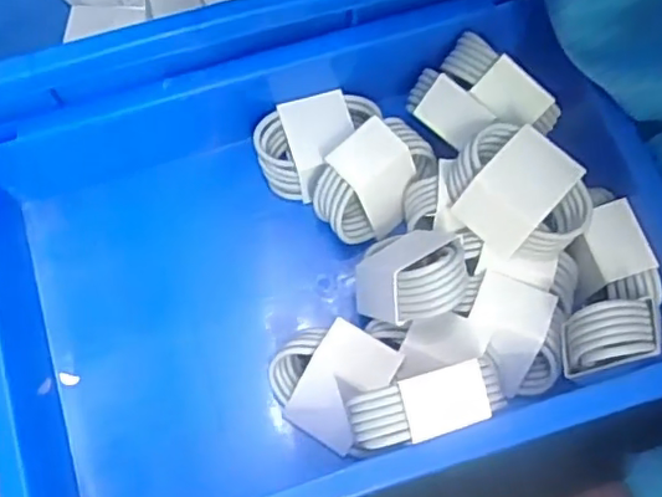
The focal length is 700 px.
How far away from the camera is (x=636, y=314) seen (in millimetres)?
301

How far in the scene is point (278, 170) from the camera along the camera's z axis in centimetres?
35.8

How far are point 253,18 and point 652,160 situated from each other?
19.4cm

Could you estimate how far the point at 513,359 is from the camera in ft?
1.059

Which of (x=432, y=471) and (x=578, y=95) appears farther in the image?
(x=578, y=95)

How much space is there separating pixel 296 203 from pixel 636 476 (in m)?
0.206

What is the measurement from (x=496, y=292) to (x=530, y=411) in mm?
62

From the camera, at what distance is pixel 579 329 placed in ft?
1.014

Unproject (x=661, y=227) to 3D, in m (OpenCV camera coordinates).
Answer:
(0.152, -0.009, 0.324)

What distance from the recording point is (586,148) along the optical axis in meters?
0.352

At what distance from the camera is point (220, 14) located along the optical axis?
31.3 cm

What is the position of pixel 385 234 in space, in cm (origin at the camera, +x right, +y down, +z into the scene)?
(2.8, -0.7, 36.1)

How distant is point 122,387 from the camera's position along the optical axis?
0.340 metres

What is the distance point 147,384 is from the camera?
0.342 m

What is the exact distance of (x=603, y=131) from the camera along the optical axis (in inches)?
13.68

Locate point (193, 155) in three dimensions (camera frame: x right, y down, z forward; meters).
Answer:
(-0.074, -0.049, 0.373)

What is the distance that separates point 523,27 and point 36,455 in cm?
31.6

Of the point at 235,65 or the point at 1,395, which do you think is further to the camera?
the point at 235,65

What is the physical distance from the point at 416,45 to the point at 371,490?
0.215 m

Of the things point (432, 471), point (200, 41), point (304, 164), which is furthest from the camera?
point (304, 164)

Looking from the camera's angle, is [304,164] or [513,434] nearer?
[513,434]

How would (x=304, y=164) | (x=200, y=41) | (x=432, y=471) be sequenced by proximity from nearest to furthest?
(x=432, y=471) < (x=200, y=41) < (x=304, y=164)

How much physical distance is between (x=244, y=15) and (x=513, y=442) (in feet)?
0.707
